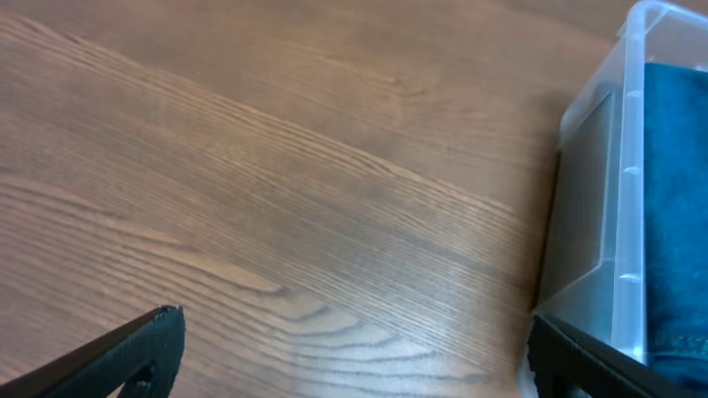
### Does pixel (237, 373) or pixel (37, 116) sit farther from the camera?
pixel (37, 116)

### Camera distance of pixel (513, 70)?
about 0.479 m

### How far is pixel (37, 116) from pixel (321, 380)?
about 0.364 m

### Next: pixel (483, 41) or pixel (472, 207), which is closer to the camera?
pixel (472, 207)

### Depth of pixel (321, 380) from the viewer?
about 0.268 m

